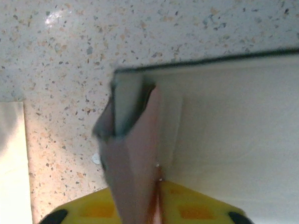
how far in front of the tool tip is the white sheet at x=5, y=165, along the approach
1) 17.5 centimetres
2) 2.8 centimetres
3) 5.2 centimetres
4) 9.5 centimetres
2
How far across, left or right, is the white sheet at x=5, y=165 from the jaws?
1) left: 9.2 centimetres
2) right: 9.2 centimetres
1
